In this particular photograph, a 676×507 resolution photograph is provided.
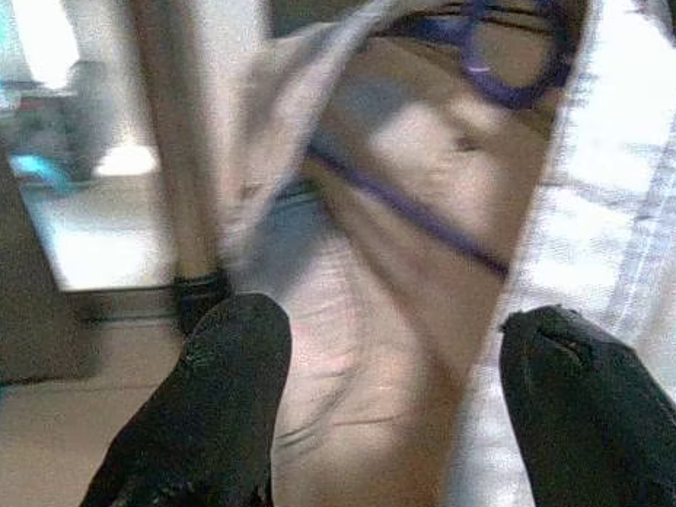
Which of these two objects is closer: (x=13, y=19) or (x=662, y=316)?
(x=662, y=316)

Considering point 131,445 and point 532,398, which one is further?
point 532,398

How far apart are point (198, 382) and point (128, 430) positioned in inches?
0.39

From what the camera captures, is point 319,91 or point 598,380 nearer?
point 598,380

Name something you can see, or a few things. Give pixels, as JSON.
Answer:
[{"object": "blue hanger", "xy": [513, 22]}]

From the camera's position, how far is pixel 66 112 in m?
1.058

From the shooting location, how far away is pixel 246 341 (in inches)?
3.31

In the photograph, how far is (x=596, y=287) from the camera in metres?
0.133

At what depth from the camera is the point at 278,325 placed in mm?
96

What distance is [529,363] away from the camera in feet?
0.293

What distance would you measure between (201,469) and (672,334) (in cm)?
11.6

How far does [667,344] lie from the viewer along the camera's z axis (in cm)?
13.3

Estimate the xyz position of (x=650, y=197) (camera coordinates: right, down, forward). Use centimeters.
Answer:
(6.9, -1.2, 12.9)

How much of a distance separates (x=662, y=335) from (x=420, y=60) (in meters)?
0.130

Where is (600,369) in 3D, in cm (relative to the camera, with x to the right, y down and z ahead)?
(3.3, 1.5, 7.3)

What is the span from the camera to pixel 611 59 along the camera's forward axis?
0.129 meters

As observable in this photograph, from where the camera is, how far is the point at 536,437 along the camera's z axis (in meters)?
0.086
